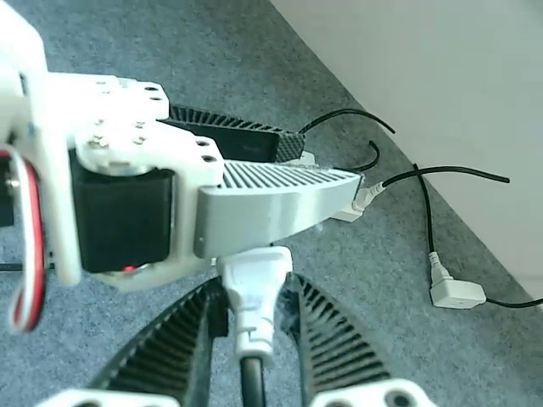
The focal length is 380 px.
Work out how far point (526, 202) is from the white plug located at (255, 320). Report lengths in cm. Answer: 41.3
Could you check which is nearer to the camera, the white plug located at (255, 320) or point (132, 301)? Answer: white plug located at (255, 320)
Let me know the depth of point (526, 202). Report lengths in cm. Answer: 41.7
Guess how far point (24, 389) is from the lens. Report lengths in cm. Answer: 25.8
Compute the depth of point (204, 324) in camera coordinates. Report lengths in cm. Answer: 10.0
